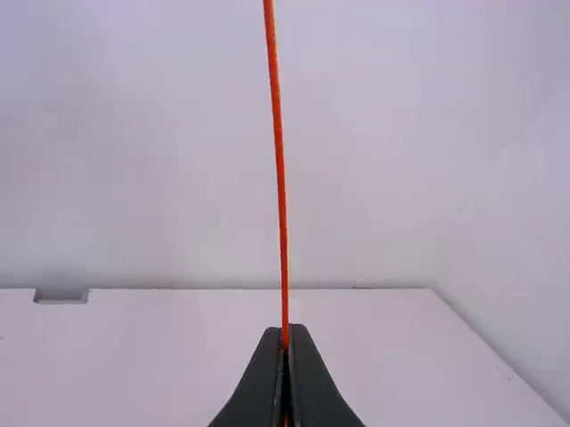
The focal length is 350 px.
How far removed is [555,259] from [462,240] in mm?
200

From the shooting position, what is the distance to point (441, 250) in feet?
2.836

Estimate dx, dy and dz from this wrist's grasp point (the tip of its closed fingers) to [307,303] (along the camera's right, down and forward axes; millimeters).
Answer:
(41, 131, 576)

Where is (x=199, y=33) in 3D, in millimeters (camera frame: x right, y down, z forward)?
(-108, -230, 433)

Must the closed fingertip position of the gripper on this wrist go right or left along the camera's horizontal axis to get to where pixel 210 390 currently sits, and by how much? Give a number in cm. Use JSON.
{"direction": "left", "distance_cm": 9.7}

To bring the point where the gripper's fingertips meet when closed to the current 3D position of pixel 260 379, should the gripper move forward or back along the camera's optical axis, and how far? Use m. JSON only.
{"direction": "back", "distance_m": 0.030}

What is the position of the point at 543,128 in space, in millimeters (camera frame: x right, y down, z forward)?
(531, -184, 712)

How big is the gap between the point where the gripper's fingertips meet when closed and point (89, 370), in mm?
423

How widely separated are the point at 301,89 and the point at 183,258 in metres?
0.332

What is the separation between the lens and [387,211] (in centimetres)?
72.4

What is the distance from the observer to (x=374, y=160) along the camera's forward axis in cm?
64.5

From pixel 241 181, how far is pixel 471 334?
61.3 cm

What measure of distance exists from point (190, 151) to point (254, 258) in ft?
0.780

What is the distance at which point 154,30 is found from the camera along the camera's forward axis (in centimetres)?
41.3

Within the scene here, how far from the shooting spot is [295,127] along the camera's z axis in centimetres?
55.1

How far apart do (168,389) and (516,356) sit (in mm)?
693

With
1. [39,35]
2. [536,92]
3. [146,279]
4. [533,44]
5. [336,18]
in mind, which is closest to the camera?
[39,35]

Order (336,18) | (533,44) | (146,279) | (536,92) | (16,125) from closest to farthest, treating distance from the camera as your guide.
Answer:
(16,125), (336,18), (146,279), (533,44), (536,92)

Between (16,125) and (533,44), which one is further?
(533,44)

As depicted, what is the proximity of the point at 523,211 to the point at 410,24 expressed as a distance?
46.4cm

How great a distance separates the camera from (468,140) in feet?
2.337

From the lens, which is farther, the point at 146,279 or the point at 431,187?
the point at 431,187

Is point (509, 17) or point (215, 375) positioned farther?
point (509, 17)

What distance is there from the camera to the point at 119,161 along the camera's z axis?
0.470 m

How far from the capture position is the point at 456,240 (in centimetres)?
86.6

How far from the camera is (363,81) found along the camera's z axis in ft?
1.831

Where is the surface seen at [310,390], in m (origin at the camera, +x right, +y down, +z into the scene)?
(0.004, 0.030, 0.061)
